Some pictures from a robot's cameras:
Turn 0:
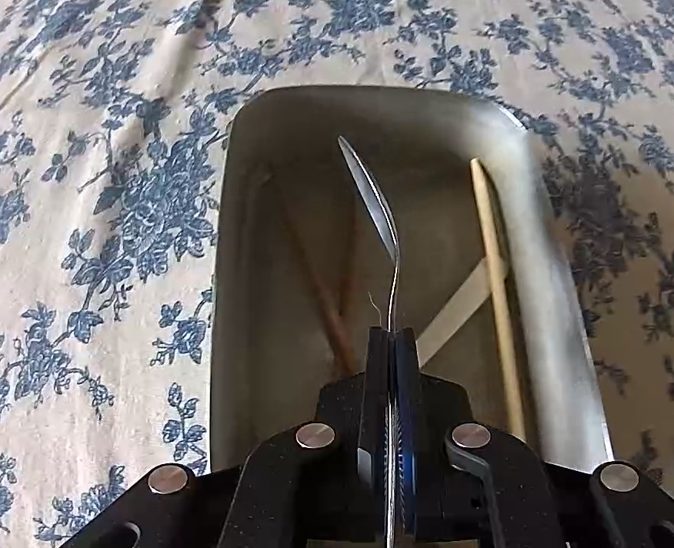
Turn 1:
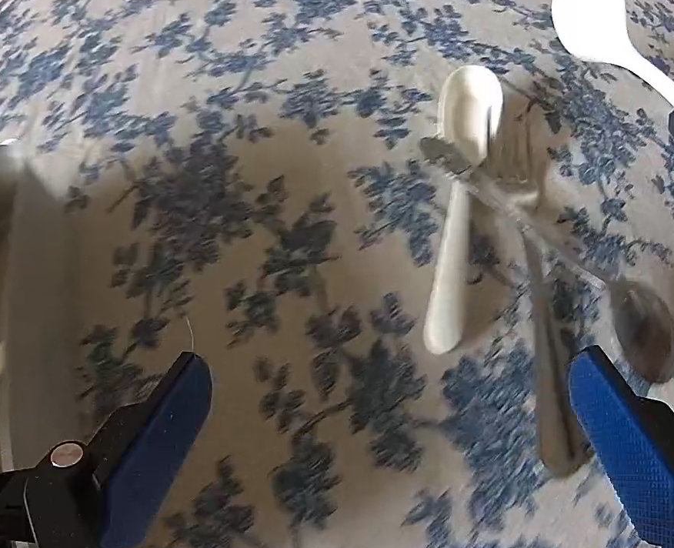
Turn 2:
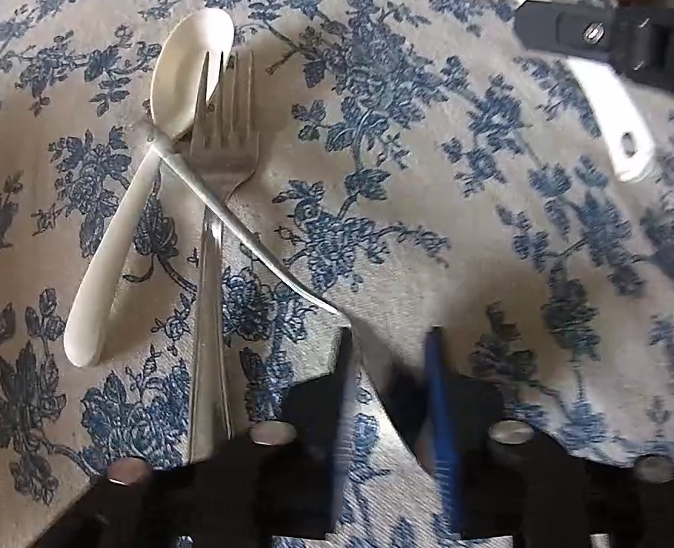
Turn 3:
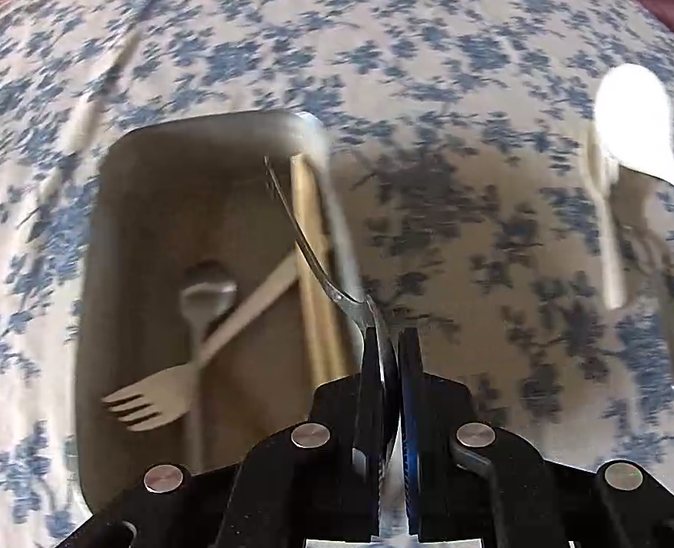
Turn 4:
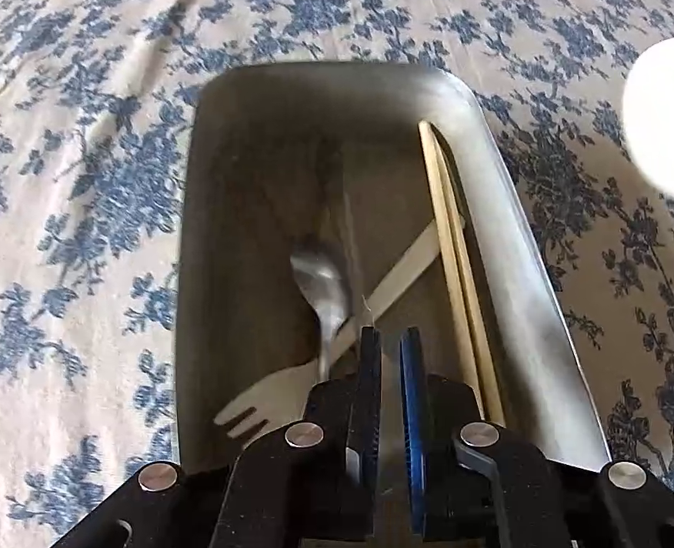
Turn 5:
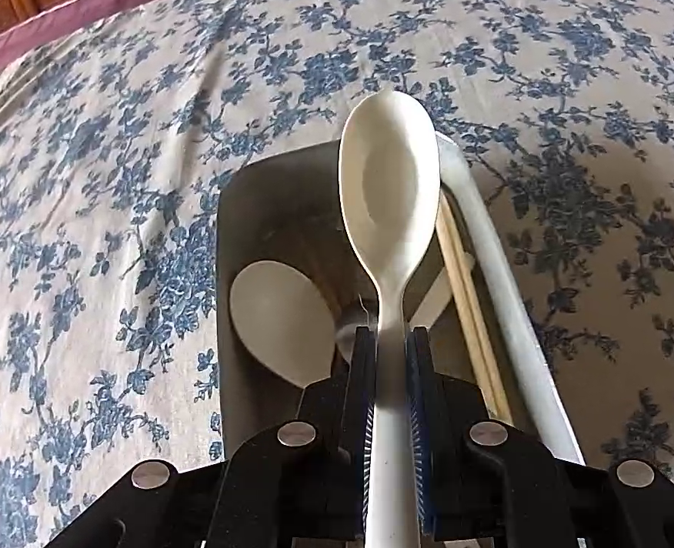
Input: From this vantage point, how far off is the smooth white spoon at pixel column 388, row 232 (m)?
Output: 0.144 m
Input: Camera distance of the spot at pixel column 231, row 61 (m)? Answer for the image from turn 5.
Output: 0.398 m
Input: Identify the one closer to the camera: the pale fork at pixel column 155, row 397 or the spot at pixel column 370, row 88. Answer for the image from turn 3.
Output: the pale fork at pixel column 155, row 397
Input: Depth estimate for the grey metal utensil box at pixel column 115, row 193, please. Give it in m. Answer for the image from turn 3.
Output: 0.234 m
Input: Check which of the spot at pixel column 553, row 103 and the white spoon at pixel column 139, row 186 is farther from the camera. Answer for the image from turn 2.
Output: the spot at pixel column 553, row 103
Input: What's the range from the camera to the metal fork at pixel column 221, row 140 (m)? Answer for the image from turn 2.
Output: 0.179 m
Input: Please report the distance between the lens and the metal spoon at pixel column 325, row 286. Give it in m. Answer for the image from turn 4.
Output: 0.197 m
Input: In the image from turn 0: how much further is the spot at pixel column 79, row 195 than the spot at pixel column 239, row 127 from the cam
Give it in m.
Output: 0.044 m
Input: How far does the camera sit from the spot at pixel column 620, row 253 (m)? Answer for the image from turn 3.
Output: 0.271 m
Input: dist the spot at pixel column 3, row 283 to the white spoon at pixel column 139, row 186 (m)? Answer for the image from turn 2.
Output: 0.066 m
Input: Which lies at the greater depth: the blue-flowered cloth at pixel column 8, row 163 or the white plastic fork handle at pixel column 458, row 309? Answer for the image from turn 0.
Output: the blue-flowered cloth
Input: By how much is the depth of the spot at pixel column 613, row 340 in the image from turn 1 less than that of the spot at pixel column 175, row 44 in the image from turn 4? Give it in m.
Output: 0.107 m
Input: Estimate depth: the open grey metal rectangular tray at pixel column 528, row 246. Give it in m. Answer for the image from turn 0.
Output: 0.182 m
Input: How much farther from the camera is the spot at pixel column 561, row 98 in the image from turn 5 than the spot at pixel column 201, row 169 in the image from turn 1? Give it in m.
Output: 0.065 m
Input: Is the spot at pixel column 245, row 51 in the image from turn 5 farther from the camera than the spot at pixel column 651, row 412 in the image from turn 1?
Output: yep
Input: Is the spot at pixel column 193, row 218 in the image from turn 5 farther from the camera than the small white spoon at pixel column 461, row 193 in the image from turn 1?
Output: yep
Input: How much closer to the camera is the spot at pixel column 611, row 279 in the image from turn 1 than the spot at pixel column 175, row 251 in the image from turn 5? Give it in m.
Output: 0.095 m
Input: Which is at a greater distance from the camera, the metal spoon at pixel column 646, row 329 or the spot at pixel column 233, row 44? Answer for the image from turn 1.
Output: the spot at pixel column 233, row 44
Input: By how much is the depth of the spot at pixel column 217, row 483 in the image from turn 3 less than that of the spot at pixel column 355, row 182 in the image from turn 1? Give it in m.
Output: 0.147 m
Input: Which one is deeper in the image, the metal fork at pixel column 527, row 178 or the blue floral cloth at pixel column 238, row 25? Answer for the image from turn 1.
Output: the blue floral cloth
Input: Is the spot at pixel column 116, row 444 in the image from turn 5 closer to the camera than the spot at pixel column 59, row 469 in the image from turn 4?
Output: nope
